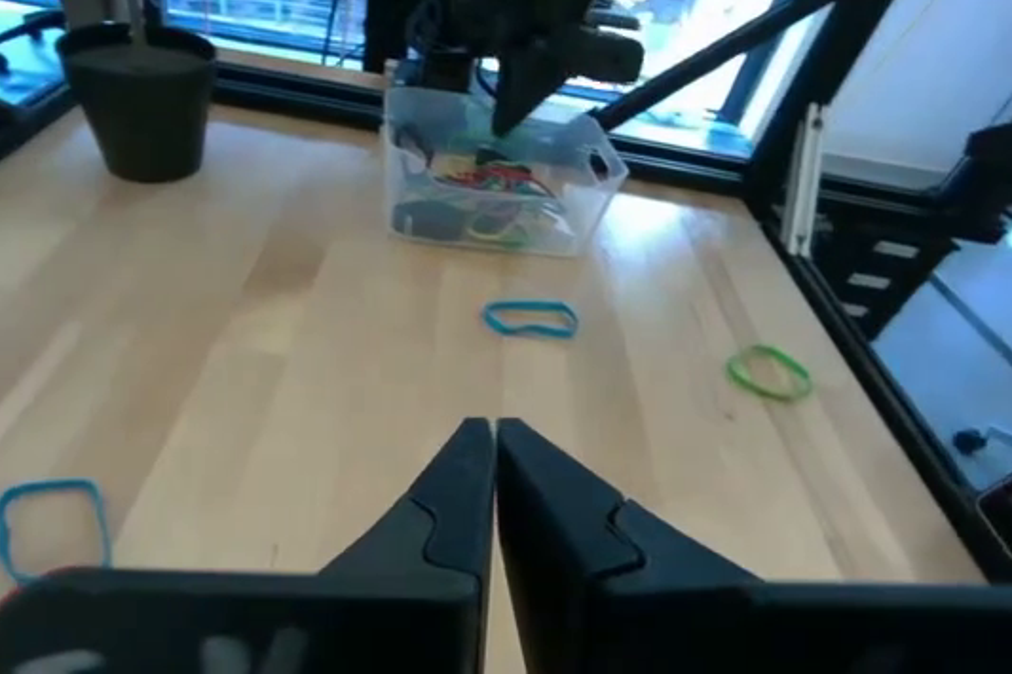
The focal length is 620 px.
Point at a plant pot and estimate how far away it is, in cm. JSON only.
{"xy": [137, 84], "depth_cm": 45.8}
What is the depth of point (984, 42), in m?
2.394
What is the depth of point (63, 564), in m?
0.279
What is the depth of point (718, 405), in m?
0.429
